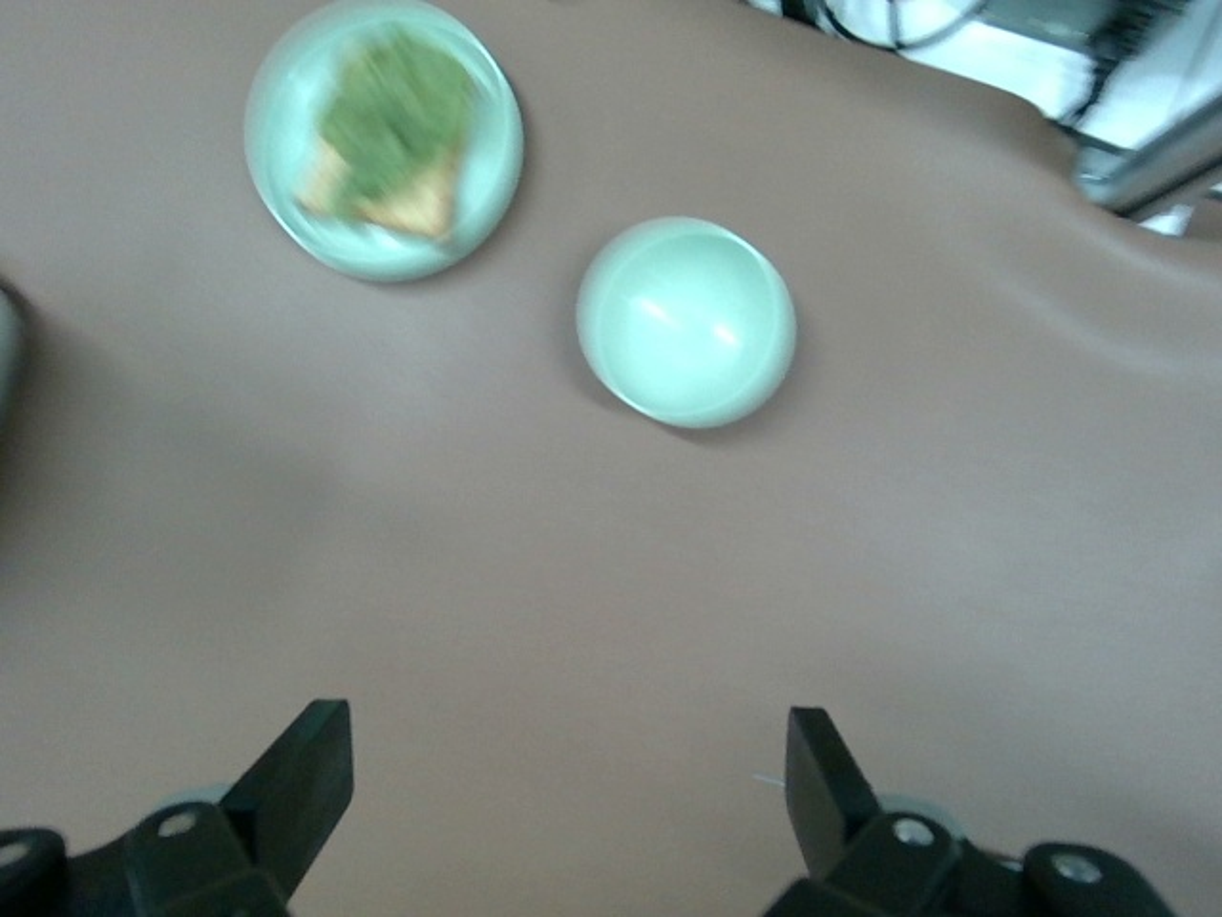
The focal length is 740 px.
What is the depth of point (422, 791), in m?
0.558
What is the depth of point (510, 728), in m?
0.555
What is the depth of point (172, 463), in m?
0.574
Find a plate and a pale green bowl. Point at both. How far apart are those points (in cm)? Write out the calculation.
Plate: at (294, 85), depth ≈ 55.7 cm
Pale green bowl: at (684, 314), depth ≈ 54.3 cm
Gap across the image ≈ 34.4 cm
Depth gap = 55.7 − 54.3 = 1.4 cm
Distance = √(gap across the image² + depth gap²) = √(34.4² + 1.4²) = 34.4 cm
